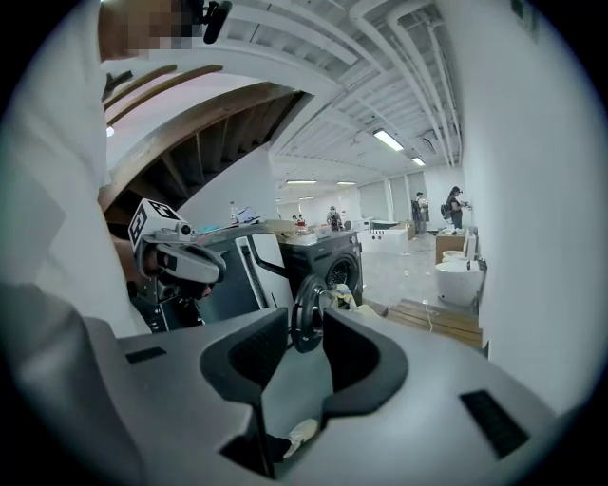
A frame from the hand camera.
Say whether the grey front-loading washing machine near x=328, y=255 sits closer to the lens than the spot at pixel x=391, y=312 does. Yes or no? Yes.
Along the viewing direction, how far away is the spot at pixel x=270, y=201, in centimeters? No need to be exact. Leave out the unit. 228
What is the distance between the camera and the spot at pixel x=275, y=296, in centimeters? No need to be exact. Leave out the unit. 97
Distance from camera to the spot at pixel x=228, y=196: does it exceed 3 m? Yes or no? No.
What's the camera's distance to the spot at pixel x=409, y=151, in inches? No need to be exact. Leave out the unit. 124
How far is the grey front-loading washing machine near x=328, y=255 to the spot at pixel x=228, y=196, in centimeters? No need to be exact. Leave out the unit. 165
